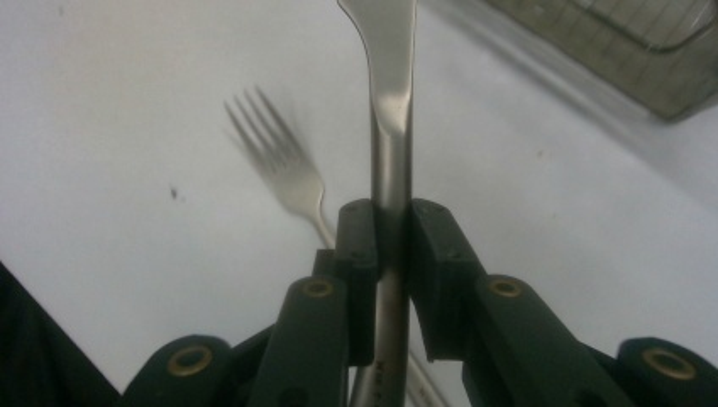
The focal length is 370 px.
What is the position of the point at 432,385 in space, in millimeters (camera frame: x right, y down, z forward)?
(34, 84, 169)

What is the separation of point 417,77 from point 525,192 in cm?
8.0

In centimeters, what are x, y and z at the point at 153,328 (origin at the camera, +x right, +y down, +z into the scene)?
(-9.9, 6.0, 17.6)

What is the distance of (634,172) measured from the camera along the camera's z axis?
18.0 cm

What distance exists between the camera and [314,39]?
0.197 meters

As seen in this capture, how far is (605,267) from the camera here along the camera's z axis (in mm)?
174

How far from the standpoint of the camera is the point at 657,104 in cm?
17.4

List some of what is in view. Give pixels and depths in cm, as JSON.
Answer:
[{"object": "knife", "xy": [390, 83], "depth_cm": 8.2}, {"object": "fork", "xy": [285, 167], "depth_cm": 18.6}]

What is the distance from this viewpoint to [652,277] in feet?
0.566

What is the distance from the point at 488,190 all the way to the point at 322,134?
8.8cm

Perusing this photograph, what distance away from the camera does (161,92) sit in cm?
19.5

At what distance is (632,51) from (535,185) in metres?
0.070

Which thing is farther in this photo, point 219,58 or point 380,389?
point 219,58

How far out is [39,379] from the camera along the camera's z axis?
175mm

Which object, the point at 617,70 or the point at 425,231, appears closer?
the point at 425,231

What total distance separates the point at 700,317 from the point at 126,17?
0.328 m

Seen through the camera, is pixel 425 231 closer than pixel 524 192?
Yes

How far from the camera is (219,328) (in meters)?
0.176
